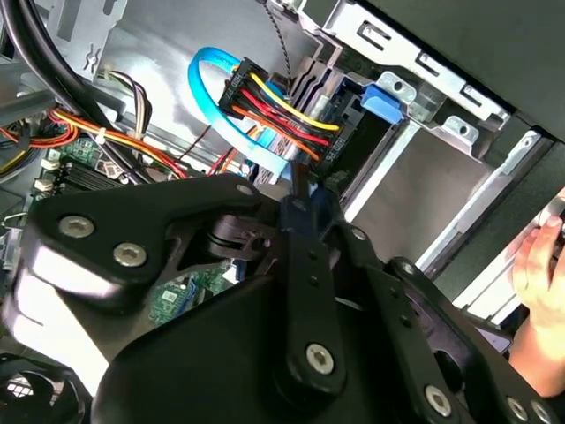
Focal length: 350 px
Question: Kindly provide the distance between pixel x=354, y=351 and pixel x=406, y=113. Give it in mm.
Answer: 104mm

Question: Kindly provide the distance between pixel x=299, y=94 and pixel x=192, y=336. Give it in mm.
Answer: 181mm

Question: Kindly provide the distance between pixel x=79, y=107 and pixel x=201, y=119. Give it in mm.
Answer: 116mm

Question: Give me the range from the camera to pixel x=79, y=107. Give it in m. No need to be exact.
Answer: 0.19m.

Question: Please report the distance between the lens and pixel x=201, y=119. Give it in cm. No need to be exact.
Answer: The depth is 30cm.

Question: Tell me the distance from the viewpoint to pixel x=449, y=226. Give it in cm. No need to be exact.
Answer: Pixel x=449, y=226 sits about 16cm away.

